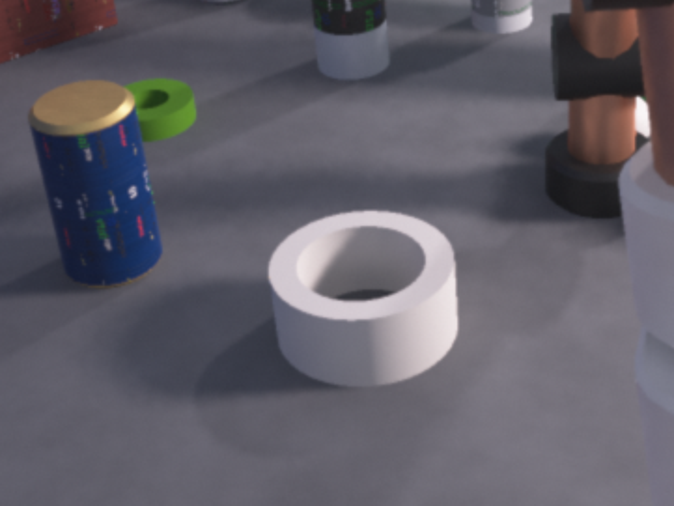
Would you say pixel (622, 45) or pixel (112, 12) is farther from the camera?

pixel (112, 12)

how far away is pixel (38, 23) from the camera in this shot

about 115.0 centimetres

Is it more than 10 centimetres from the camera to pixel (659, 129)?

yes

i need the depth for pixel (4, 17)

about 113.0 centimetres

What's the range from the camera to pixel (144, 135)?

about 100.5 centimetres

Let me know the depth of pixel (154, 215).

about 85.2 centimetres

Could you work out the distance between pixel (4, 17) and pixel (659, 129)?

about 91.0 centimetres

